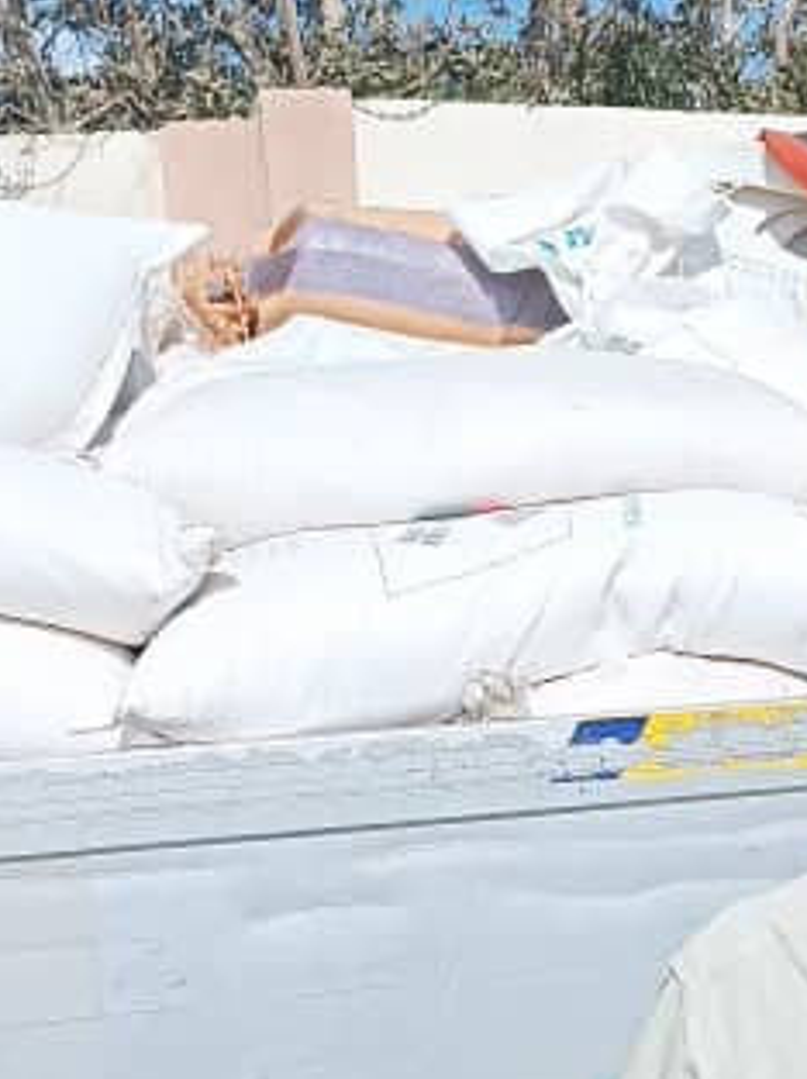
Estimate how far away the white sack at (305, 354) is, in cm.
335.7
